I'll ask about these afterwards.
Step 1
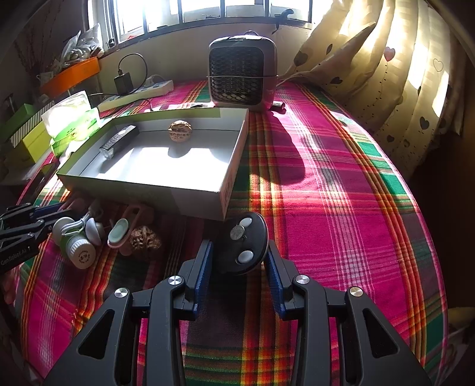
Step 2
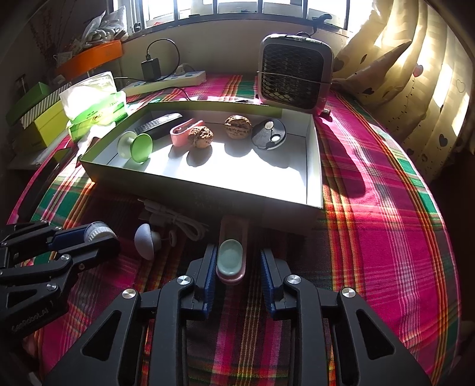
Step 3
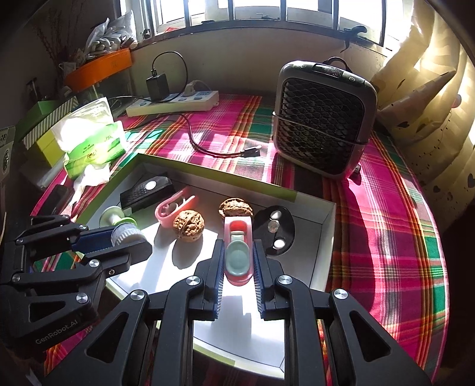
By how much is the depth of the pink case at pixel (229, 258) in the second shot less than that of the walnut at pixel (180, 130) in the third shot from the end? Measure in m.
0.110 meters.
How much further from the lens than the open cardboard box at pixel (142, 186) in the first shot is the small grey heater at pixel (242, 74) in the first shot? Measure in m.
Approx. 0.099 meters.
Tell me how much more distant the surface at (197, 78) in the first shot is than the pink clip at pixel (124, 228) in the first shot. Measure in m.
Approx. 0.386 meters.
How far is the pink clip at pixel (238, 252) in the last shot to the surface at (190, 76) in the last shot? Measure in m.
Approx. 0.563 meters.
